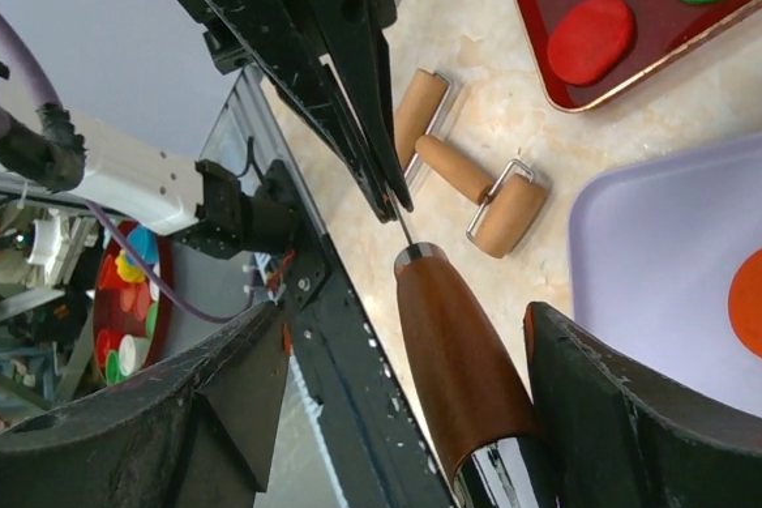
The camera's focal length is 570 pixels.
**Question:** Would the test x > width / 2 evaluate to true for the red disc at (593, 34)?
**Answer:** yes

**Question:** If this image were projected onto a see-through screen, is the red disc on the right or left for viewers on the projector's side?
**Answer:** right

